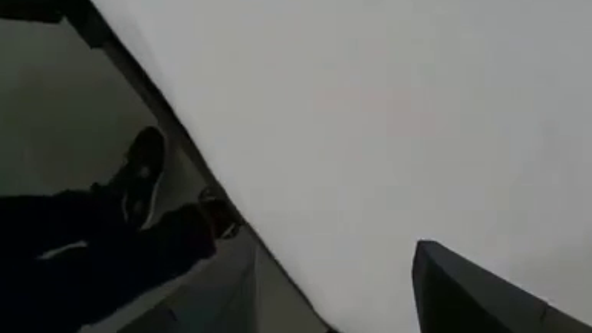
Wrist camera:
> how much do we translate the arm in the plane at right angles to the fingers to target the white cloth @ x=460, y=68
Right by 2.2 inches and up by 1.0 inches
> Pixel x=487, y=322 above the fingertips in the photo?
No
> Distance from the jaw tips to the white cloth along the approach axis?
3.7 inches
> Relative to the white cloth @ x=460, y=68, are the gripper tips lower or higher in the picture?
Lower
